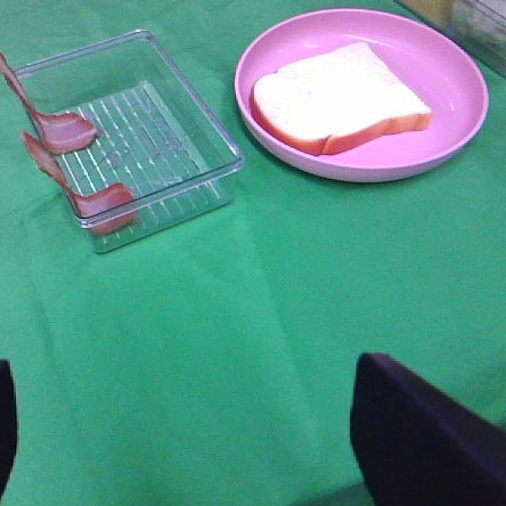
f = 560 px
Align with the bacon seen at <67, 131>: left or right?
I'd say left.
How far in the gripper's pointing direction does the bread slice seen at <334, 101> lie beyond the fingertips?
Roughly 38.5 cm ahead of the tips.
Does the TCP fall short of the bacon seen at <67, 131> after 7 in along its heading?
yes
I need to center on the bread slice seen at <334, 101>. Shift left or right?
The bread slice seen at <334, 101>? right.
